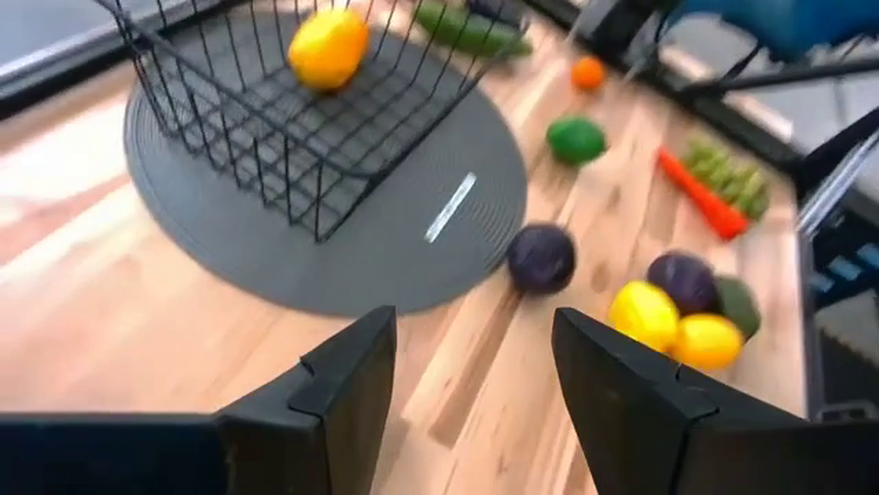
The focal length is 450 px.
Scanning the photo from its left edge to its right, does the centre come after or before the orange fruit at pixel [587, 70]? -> before
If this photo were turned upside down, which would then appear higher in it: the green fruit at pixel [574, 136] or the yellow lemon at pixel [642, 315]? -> the yellow lemon
